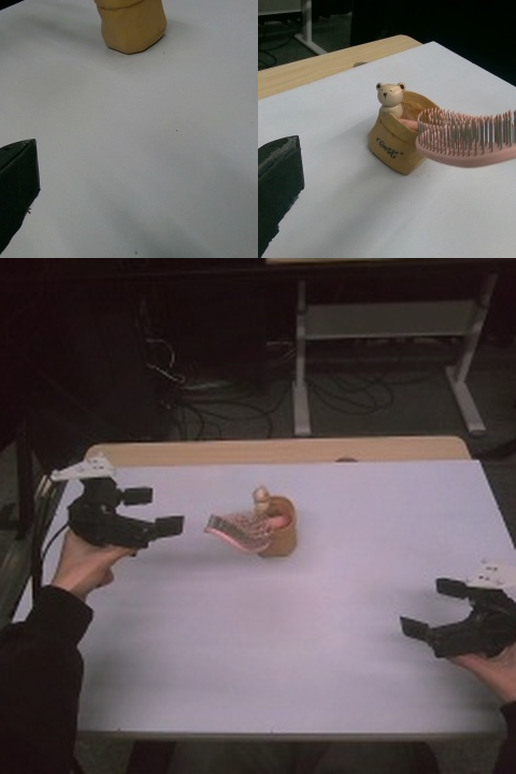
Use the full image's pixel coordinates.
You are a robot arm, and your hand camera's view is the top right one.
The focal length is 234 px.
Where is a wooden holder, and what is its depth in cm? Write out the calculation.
Location: (399, 147)
Edges: (390, 168), (407, 91)
Size in pixels = sqrt((407 - 390)^2 + (168 - 91)^2) = 79 px
Real size ≈ 9.8 cm
Distance = focal length * real size / size in pixels = 234 * 9.8 / 79 = 29.0 cm
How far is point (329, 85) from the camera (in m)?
0.395
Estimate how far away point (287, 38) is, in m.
1.840
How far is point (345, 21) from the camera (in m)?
2.303
